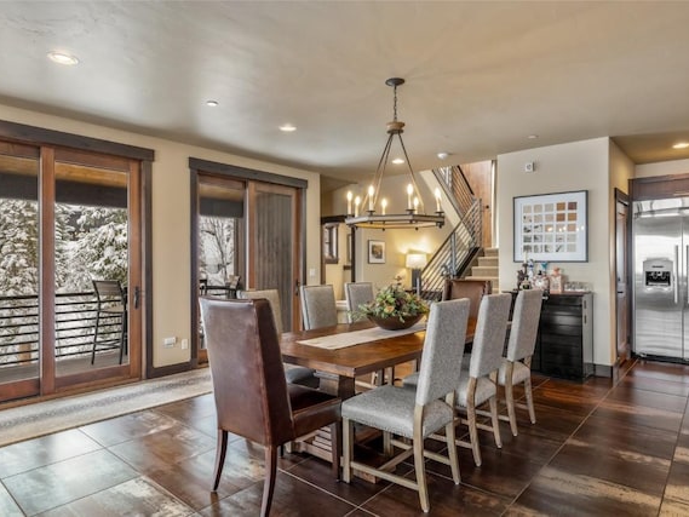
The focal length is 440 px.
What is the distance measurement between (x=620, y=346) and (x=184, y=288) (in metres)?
5.18

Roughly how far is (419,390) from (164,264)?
11.5ft

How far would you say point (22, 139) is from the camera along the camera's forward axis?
3807 mm

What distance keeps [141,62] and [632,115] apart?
4.16m

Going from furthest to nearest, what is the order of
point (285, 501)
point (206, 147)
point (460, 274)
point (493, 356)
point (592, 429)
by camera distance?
point (460, 274)
point (206, 147)
point (592, 429)
point (493, 356)
point (285, 501)

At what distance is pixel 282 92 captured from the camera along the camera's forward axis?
349 cm

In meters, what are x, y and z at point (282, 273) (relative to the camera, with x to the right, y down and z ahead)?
(-0.86, 0.20, 6.15)

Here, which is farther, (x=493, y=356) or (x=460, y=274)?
(x=460, y=274)

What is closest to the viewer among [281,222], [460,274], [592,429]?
[592,429]

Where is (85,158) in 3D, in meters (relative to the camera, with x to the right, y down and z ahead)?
(-2.52, -0.98, 4.27)

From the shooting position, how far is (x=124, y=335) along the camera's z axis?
4577 mm

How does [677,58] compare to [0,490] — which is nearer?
[0,490]

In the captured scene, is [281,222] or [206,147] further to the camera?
[281,222]

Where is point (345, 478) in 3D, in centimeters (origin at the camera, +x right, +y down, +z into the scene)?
(1, 126, 254)

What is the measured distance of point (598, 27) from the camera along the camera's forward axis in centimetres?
255

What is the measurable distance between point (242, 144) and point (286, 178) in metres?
1.15

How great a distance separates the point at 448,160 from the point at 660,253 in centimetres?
282

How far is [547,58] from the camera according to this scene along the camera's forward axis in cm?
294

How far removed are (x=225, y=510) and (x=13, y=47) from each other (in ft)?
9.76

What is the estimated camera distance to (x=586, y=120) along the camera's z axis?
425 cm

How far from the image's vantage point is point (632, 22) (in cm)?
251

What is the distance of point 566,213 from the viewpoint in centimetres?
510

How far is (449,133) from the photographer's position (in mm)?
4645
